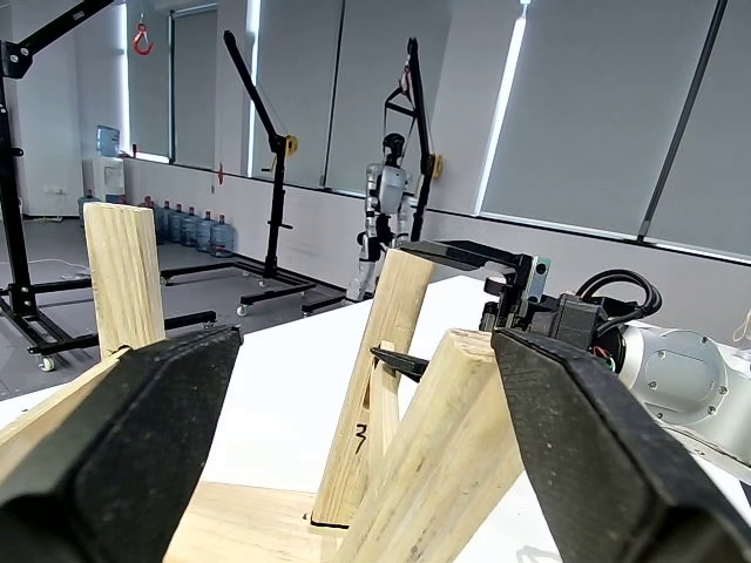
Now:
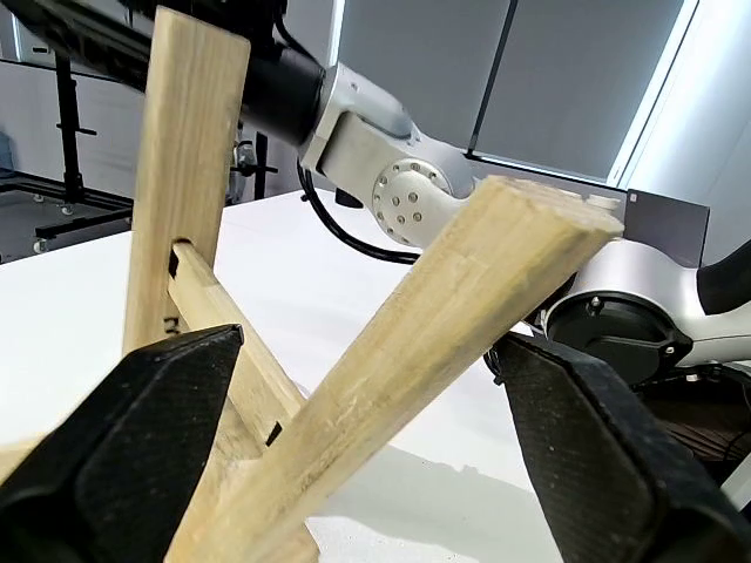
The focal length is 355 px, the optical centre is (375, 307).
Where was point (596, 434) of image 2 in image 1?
on the gripper
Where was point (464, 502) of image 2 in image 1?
out of view
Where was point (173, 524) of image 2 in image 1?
on the gripper
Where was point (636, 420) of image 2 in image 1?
on the gripper
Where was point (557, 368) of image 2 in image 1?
on the gripper
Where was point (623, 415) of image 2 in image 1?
on the gripper
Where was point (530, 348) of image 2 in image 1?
on the gripper
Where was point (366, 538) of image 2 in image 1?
out of view
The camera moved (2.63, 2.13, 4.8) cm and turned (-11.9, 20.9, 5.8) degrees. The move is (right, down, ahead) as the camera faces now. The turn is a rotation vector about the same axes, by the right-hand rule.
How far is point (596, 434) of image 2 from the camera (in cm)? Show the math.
Match in image 1: it moves with the camera, so can't triangulate
Estimated depth ~ 5.8 cm
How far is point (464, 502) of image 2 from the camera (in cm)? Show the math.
Match in image 1: out of view, so can't triangulate
Estimated depth ~ 27.4 cm
